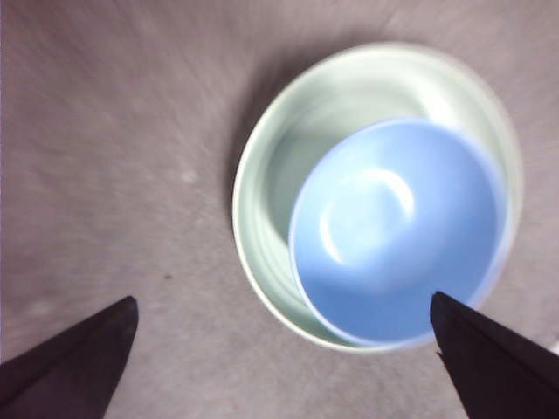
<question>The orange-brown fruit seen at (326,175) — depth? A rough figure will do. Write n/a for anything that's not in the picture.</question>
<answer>n/a</answer>
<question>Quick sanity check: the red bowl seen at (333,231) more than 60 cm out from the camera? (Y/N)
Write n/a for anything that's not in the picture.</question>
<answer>n/a</answer>
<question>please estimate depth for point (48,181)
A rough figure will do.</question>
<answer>24 cm</answer>
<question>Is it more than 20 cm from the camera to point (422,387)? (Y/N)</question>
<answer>Y</answer>
